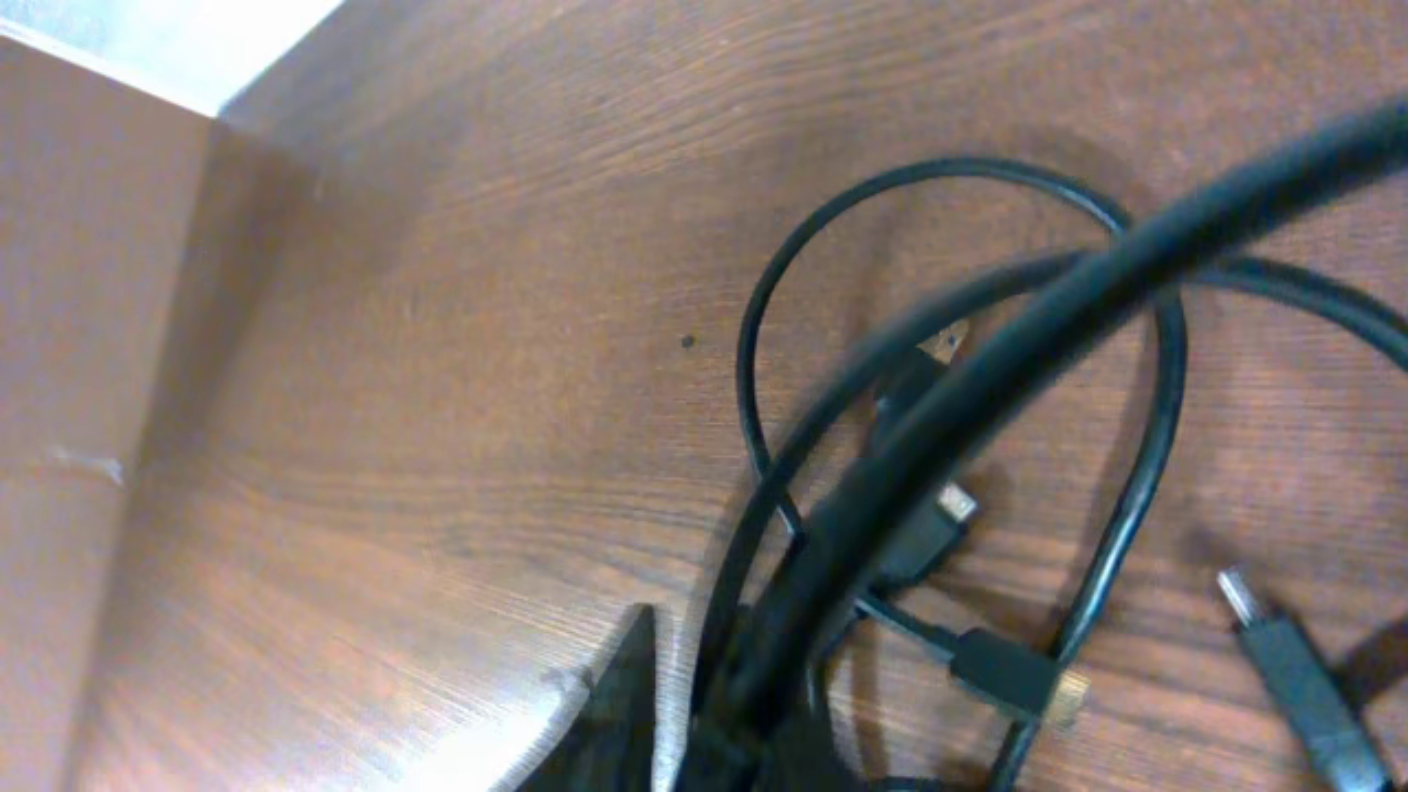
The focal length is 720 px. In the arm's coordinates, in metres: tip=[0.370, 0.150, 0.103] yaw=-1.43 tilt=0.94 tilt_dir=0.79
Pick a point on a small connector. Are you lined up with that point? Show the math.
Small connector: pixel (1279, 647)
Where the gripper would land if lowered vertically: (970, 629)
Gap right in the image ≈ 0.057 m
Gap up in the image ≈ -0.001 m
Image right, in the arm's axes = (cos(yaw), sin(yaw)) = (cos(-1.43), sin(-1.43)) = (0.140, -0.990)
Image up, in the arm's axes = (-sin(yaw), cos(yaw)) = (0.990, 0.140)
Move = gap right · image right + gap up · image up = 0.057 · (0.140, -0.990) + (-0.001) · (0.990, 0.140) = (0.007, -0.057) m
New position = tip + move = (0.370, 0.150) + (0.007, -0.057) = (0.377, 0.093) m
Length of the move = √(0.007² + (-0.057)²) = 0.057 m
Lined up (within 0.02 m)? 0.057 ≥ 0.02, so no
